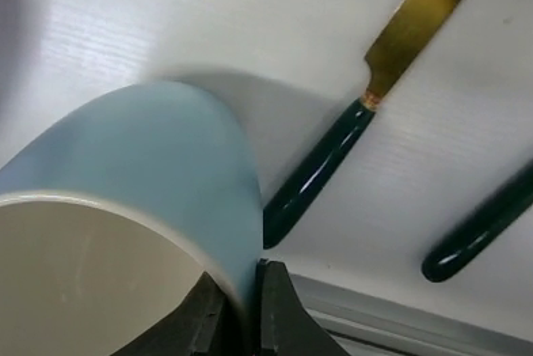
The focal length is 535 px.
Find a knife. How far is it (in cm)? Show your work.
Location: (421, 19)
Edge pixels: (374, 41), (408, 66)
Span in the image = √((408 − 374)² + (66 − 41)²) = 42 px
Real span ≈ 1.5 cm
Depth = focal length × real span ÷ span in the image = 535 × 1.5 ÷ 42 = 19.1 cm
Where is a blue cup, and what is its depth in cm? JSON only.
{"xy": [138, 169], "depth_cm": 12.5}
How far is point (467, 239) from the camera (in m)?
0.224
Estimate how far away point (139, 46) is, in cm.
20.7
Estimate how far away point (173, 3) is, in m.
0.196
